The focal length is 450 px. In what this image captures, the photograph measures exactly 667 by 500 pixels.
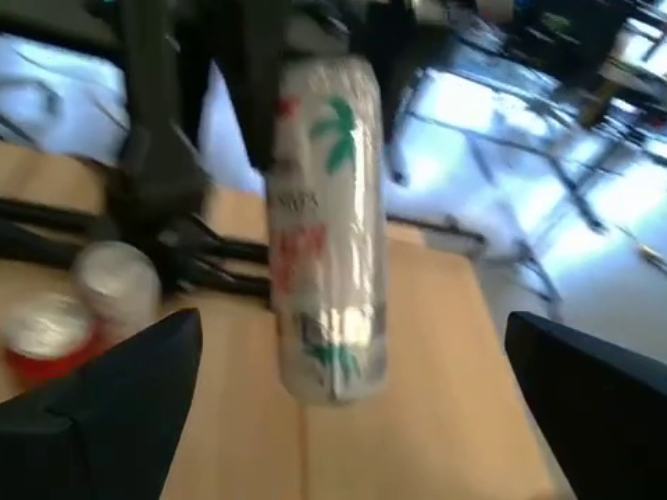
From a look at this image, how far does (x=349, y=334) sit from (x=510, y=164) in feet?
10.27

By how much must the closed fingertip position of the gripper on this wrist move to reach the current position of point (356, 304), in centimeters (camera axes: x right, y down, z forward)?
(0.2, 0.6, 9.3)

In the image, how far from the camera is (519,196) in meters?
2.76

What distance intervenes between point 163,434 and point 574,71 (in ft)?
8.08

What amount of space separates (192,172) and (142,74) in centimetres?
9.8

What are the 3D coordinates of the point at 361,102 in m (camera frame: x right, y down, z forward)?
(0.012, -0.064, 0.195)

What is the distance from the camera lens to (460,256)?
19.67 inches

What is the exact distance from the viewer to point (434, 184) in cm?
252.2

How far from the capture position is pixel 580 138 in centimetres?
356.9

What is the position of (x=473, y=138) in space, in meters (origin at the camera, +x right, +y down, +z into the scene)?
(0.960, -0.771, 3.111)

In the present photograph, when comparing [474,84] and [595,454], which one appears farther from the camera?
[474,84]

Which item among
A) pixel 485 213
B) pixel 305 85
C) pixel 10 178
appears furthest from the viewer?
pixel 485 213

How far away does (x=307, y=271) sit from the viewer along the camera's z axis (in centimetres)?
19.9

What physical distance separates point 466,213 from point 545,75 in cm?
75.2

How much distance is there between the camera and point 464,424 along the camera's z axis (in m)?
0.35

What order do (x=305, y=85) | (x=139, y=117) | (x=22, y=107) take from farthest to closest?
(x=22, y=107), (x=139, y=117), (x=305, y=85)

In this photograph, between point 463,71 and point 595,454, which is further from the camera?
point 463,71

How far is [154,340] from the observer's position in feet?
0.28

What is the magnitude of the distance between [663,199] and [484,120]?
1574 millimetres

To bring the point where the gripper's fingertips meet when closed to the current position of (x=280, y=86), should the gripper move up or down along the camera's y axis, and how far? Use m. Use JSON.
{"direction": "up", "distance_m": 0.087}

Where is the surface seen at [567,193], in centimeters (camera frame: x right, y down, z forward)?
(155.7, -37.5, 301.4)

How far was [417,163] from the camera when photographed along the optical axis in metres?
2.62

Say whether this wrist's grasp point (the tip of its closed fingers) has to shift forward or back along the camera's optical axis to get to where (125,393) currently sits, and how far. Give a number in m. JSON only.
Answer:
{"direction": "back", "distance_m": 0.040}

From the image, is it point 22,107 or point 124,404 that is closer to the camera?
point 124,404

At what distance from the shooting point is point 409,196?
2.35 meters

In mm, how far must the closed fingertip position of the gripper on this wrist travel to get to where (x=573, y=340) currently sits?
44

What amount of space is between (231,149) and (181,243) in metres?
1.69
